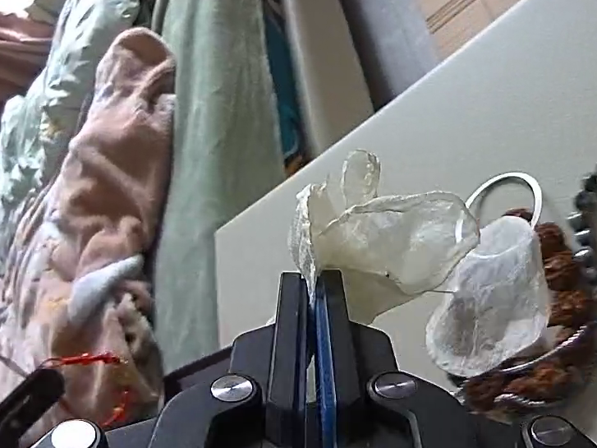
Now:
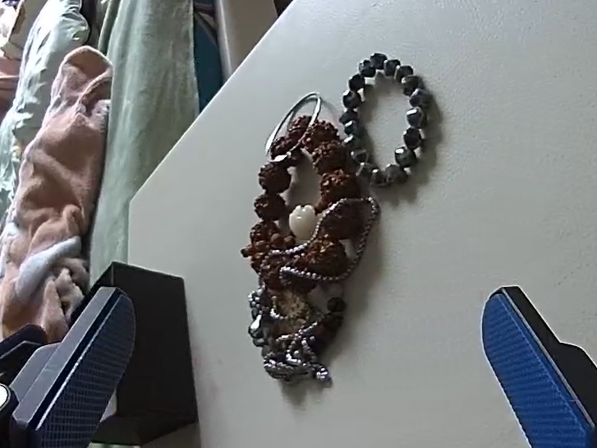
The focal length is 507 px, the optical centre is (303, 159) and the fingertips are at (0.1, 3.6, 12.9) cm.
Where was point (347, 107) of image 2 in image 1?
[580, 211]
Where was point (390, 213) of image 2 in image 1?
out of view
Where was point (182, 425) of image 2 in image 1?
out of view
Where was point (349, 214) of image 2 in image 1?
[587, 341]
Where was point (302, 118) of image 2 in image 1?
[516, 212]
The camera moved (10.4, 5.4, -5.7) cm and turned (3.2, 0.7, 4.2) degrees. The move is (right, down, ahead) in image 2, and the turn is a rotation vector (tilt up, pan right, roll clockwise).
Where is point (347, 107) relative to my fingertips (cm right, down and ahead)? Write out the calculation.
In image 1: (580, 211)
Lens distortion: too large to triangulate
Depth ≈ 26.7 cm
Right of the camera = (x − centre x) × depth ÷ focal length = (347 − 303) × 26.7 ÷ 507 = 2.3 cm
Down from the camera = (y − centre y) × depth ÷ focal length = (107 − 159) × 26.7 ÷ 507 = -2.7 cm
From the fingertips = (right, down, depth) − fingertips = (2.3, -2.7, 26.7) − (0.1, 3.6, 12.9) = (2.2, -6.3, 13.8) cm
Would the fingertips close on that exact spot? no
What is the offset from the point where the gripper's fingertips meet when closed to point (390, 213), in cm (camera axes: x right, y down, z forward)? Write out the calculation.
In image 1: out of view, so can't triangulate
Depth ≈ 22.8 cm
Right of the camera = (x − centre x) × depth ÷ focal length = (390 − 303) × 22.8 ÷ 507 = 3.9 cm
Down from the camera = (y − centre y) × depth ÷ focal length = (213 − 159) × 22.8 ÷ 507 = 2.4 cm
From the fingertips = (right, down, depth) − fingertips = (3.9, 2.4, 22.8) − (0.1, 3.6, 12.9) = (3.8, -1.2, 9.9) cm
Would the fingertips close on that exact spot? no
